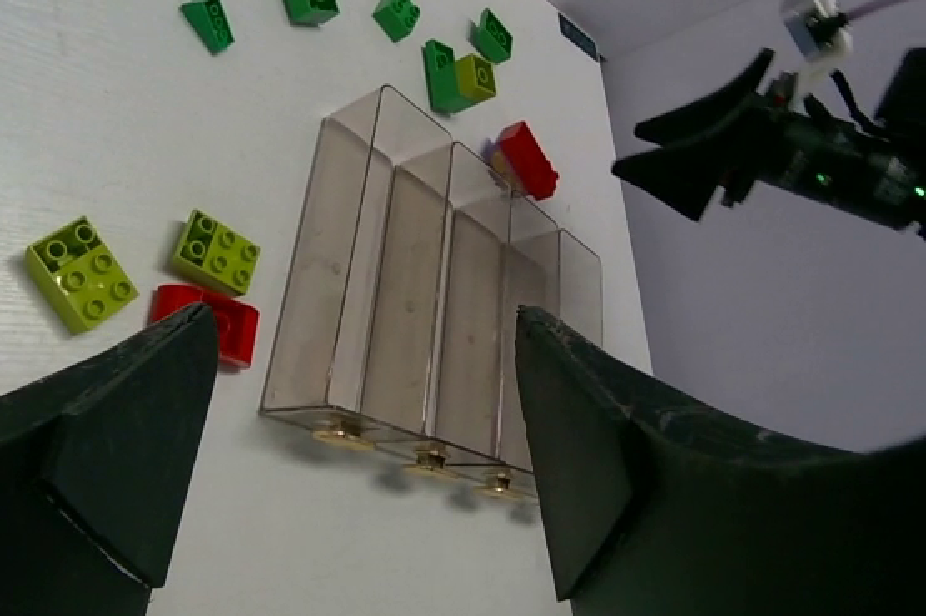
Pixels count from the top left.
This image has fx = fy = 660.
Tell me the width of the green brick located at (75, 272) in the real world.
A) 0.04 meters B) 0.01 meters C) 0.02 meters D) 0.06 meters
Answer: A
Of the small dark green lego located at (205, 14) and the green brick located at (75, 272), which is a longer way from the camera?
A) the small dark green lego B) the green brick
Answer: A
